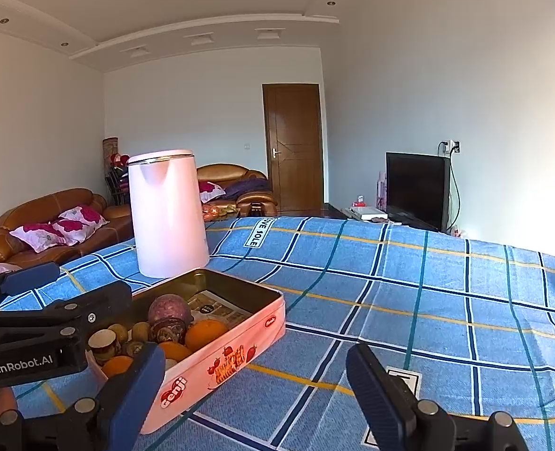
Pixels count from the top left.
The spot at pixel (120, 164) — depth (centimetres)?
377 cm
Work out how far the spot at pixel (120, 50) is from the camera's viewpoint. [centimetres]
316 cm
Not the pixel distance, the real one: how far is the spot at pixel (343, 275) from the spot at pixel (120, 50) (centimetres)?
444 cm
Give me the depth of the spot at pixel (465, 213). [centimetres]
147 cm
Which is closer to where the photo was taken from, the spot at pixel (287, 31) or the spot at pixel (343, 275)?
the spot at pixel (343, 275)
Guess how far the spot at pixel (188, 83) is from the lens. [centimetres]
397 cm
